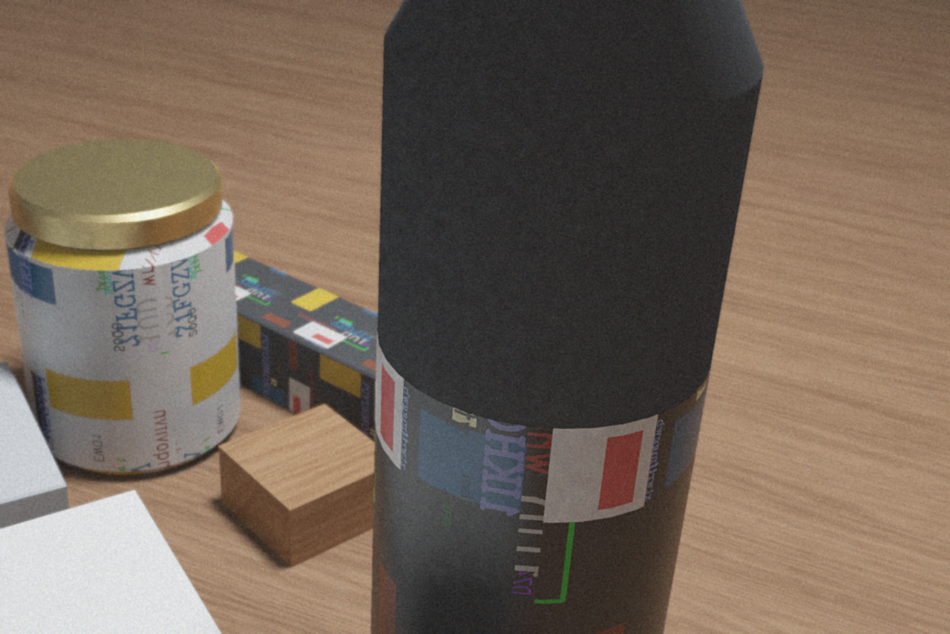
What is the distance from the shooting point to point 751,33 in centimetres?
27.4

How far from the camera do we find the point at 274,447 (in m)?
0.486

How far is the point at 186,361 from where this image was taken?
1.607 ft

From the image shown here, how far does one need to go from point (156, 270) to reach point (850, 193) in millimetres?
527

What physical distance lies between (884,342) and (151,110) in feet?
1.766

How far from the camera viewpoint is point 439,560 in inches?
12.27

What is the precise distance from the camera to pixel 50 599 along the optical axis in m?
0.346

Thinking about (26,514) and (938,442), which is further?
(938,442)

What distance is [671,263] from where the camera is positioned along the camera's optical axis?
0.269 m

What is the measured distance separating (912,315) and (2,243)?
20.14 inches

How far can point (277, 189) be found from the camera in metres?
0.776

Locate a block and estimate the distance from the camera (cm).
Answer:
(300, 483), 46.6 cm

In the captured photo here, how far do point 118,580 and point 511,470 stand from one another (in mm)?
136

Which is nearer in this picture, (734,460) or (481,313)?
(481,313)

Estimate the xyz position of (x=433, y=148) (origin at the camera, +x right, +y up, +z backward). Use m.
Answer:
(-0.009, 0.036, -0.263)

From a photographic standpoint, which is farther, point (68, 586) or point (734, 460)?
point (734, 460)

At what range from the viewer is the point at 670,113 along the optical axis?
0.249m

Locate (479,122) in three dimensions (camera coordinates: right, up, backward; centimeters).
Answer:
(0.1, 4.0, -25.2)
